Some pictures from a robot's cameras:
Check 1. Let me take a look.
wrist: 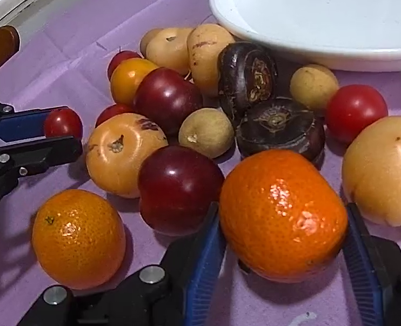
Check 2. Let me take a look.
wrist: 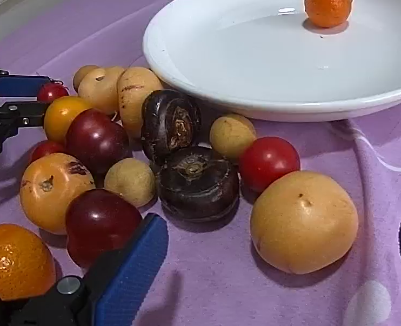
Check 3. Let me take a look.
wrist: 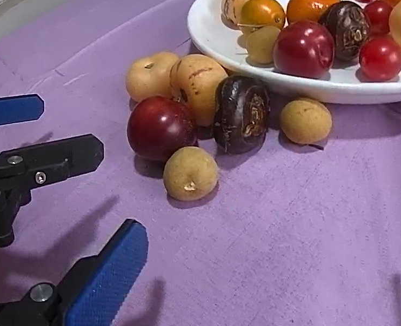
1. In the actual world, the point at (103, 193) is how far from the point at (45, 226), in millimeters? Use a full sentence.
From the point at (103, 193) to the point at (45, 226) it is 46 millimetres.
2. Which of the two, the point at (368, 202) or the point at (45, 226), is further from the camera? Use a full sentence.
Of the point at (368, 202) and the point at (45, 226), the one sitting further away is the point at (45, 226).
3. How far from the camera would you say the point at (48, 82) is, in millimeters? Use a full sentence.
The distance between the lens and the point at (48, 82) is 321 millimetres.
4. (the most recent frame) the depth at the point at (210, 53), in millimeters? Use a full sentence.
Measured from the camera, the point at (210, 53) is 208 millimetres away.
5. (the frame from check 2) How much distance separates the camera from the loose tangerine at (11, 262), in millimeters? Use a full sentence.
The estimated depth of the loose tangerine at (11, 262) from the camera is 135 millimetres.
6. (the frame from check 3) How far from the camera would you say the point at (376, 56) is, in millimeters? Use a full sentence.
The camera sees the point at (376, 56) at a depth of 183 millimetres.
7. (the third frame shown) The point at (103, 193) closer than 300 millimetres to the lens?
Yes
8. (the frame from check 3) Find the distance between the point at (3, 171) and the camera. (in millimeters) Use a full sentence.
The camera is separated from the point at (3, 171) by 118 millimetres.
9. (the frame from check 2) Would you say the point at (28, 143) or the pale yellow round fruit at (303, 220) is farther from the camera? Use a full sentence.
Given the point at (28, 143) and the pale yellow round fruit at (303, 220), the farther one from the lens is the point at (28, 143).
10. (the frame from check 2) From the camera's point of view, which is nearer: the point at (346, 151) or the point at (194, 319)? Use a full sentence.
In the comparison between the point at (346, 151) and the point at (194, 319), the closer to the camera is the point at (194, 319).
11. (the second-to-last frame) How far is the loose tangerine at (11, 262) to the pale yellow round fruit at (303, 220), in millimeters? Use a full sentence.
Taking depth into account, the loose tangerine at (11, 262) and the pale yellow round fruit at (303, 220) are 135 millimetres apart.
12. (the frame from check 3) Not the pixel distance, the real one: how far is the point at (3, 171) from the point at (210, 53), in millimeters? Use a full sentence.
From the point at (3, 171) to the point at (210, 53) it is 147 millimetres.
